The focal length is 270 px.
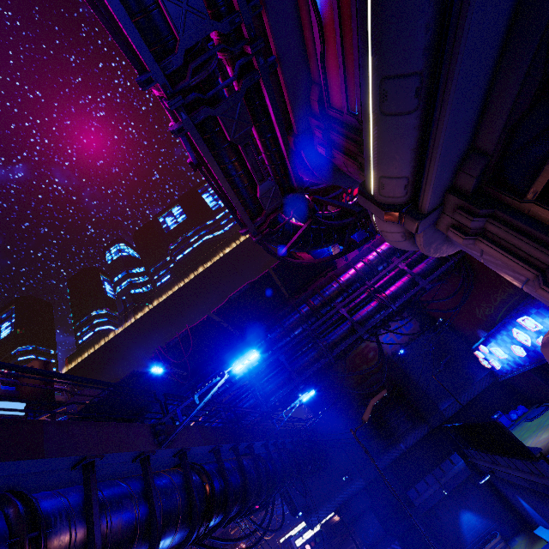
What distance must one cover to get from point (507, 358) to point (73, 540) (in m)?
25.8

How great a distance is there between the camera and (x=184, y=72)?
19.8 feet

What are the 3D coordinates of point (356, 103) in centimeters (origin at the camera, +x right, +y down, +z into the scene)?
(204, -426, 684)

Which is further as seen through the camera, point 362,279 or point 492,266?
point 362,279

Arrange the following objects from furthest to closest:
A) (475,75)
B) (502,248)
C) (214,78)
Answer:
(214,78), (502,248), (475,75)

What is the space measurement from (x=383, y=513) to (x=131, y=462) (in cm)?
2566

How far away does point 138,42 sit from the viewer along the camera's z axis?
16.4 ft

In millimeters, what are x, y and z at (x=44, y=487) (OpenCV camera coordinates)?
(-4330, 4007, 5160)

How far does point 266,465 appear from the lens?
12.1 m

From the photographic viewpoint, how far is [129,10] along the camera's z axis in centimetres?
516

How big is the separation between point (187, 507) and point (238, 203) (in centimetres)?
830

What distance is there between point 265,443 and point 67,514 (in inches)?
405

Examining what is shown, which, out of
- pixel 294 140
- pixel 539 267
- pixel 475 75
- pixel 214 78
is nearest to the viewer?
pixel 475 75

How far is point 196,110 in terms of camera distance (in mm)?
6750

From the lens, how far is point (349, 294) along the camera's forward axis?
18859 mm

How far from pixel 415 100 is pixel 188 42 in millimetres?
4476

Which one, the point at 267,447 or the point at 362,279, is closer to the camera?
the point at 267,447

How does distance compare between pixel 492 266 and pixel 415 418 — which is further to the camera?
pixel 415 418

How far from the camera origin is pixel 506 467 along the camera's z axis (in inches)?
592

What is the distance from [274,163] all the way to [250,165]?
115 cm

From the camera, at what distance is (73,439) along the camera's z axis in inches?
198

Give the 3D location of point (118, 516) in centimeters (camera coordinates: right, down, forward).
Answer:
(-294, 457, 518)

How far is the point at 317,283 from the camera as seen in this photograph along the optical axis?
1944 centimetres
